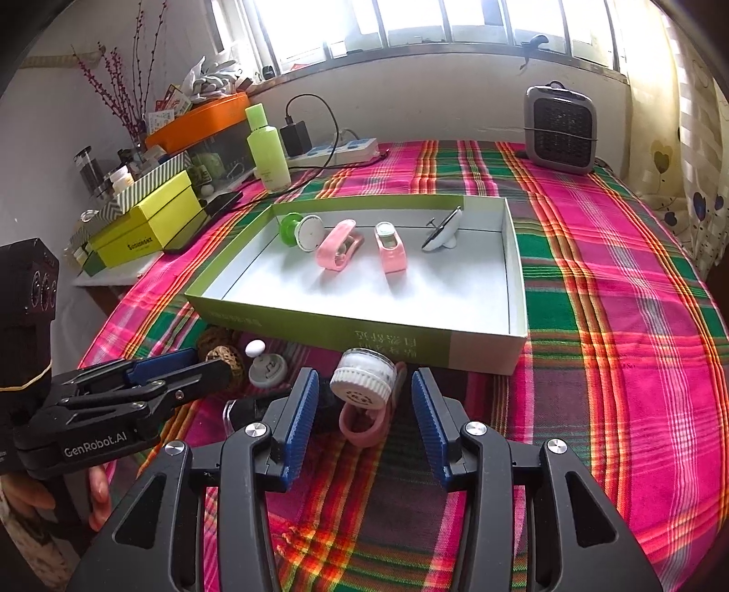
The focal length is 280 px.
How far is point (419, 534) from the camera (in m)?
0.09
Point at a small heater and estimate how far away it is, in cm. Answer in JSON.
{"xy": [560, 120], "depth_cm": 25.7}
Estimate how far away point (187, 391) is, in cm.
12.3
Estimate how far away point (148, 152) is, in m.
0.48
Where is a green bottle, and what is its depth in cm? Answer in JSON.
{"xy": [264, 140], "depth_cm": 36.2}
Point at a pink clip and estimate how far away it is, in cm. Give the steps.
Position in the image: (340, 243)
Endpoints: (323, 267), (355, 225)
Size in the image = √((355 - 323)² + (267 - 225)²) = 53 px
Real size ≈ 4.5 cm
Depth = focal length · real size / size in the image = 280 · 4.5 / 53 = 23.8 cm
